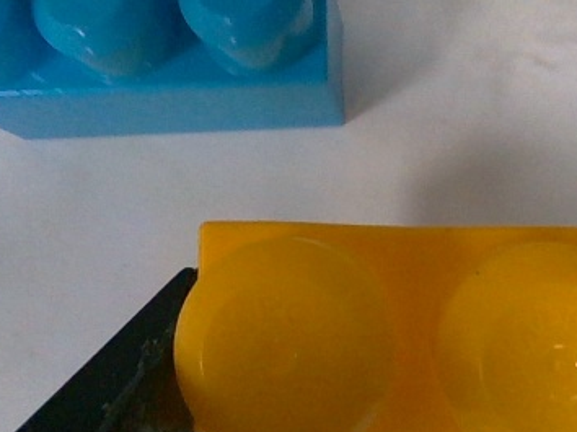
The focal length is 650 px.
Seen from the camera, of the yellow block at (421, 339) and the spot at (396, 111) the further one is the spot at (396, 111).
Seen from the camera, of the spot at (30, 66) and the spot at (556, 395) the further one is the spot at (30, 66).
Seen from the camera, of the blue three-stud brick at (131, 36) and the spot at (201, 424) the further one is the blue three-stud brick at (131, 36).
